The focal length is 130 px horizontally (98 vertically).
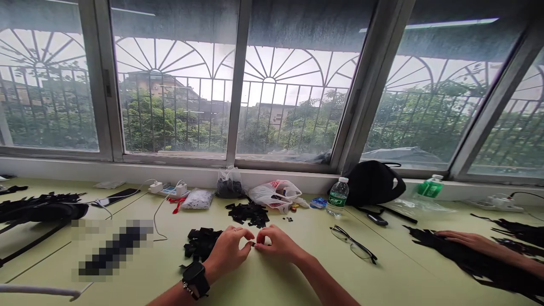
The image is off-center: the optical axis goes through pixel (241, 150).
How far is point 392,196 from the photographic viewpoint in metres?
0.683

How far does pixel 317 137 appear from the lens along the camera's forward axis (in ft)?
6.087

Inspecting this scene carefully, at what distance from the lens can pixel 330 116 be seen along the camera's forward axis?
2.241 metres

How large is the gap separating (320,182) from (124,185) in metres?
1.145

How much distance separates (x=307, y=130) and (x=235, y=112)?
175.6 centimetres

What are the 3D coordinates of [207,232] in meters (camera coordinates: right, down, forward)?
(-0.113, 0.361, 0.440)

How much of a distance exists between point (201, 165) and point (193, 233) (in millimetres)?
451

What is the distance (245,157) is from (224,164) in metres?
0.373

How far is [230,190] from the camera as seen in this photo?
645 mm

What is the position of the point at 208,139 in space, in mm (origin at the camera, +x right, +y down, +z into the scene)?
(-1658, -706, 6698)

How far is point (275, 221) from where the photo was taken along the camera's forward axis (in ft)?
1.762

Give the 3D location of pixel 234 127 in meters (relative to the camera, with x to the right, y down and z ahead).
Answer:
(-0.040, -0.173, 0.748)

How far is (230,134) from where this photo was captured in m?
0.762

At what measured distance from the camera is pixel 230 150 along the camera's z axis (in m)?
0.791

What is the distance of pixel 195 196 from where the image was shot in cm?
61.7

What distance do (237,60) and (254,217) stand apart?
0.948 meters

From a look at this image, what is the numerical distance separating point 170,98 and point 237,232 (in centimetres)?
746.0

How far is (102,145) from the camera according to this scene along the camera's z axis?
81.3 centimetres
